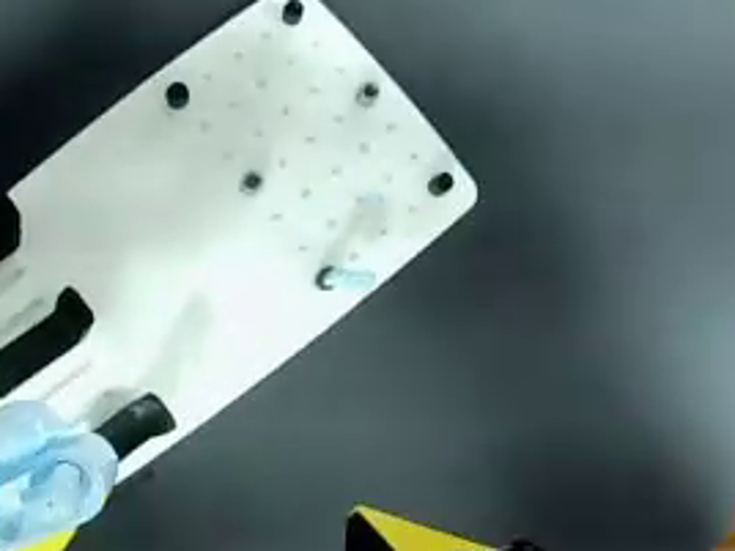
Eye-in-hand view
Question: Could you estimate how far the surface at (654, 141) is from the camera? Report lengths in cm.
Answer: 36 cm

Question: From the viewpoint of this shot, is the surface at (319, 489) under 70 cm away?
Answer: yep

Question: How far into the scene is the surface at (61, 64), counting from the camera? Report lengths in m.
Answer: 0.27 m

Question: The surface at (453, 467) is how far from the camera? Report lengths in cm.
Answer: 31 cm

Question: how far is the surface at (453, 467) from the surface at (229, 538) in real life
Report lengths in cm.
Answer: 13 cm

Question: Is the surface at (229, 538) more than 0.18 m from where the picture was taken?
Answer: yep

